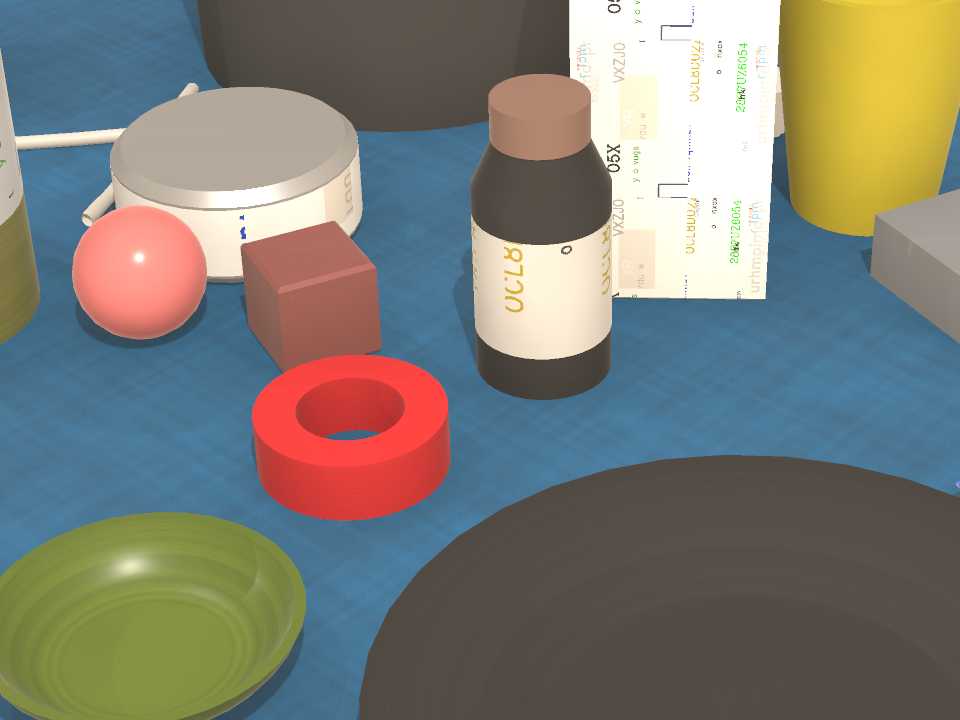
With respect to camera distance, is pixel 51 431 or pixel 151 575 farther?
pixel 51 431

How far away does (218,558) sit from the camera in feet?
1.919

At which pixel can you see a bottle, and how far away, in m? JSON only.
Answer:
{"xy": [542, 242], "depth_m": 0.632}

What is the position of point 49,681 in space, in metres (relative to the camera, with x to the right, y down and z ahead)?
(-0.111, 0.083, 0.555)

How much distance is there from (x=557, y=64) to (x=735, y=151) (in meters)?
0.165

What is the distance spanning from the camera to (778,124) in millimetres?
799

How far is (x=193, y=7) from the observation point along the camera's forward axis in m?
0.915

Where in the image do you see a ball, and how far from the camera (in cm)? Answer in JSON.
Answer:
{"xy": [139, 272], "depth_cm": 67.1}

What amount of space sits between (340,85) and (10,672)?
322 millimetres

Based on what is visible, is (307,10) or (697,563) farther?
(307,10)

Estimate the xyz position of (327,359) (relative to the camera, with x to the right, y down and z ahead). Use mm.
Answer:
(-46, 0, 651)

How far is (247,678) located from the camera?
55.0cm

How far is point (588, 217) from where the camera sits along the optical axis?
633mm

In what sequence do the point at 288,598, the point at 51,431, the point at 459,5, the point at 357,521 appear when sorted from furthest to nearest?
1. the point at 459,5
2. the point at 51,431
3. the point at 357,521
4. the point at 288,598

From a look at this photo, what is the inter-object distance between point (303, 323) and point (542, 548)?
0.428 feet

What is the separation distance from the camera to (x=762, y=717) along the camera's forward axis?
53.7 cm

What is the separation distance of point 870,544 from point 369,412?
0.517 ft

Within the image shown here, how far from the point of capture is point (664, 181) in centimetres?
68.5

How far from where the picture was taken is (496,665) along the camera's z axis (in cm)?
54.8
